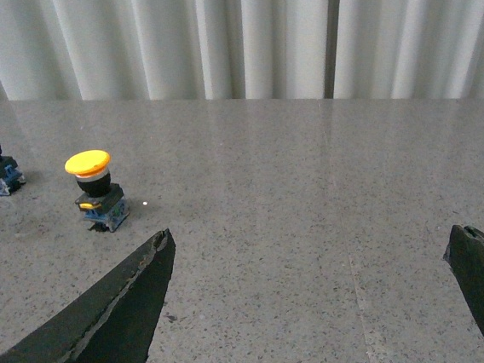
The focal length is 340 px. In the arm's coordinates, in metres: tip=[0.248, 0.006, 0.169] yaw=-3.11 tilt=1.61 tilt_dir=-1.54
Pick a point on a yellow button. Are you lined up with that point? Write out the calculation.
Yellow button: pixel (88, 163)
Spot straight below the gripper: below the picture
Offset right in the picture ≈ -0.183 m
Offset up in the picture ≈ 0.199 m
Picture right, in the arm's axes = (cos(yaw), sin(yaw)) = (cos(-3.11), sin(-3.11)) = (-1.000, -0.032)
Picture up, in the arm's axes = (-sin(yaw), cos(yaw)) = (0.032, -1.000)
Move = offset right × picture right + offset up × picture up = -0.183 × (-1.000, -0.032) + 0.199 × (0.032, -1.000) = (0.189, -0.193) m
New position = tip + move = (0.248, 0.006) + (0.189, -0.193) = (0.437, -0.187) m
Length of the move = √(0.189² + (-0.193)²) = 0.270 m
Lined up (within 0.02 m)? 0.270 ≥ 0.02, so no
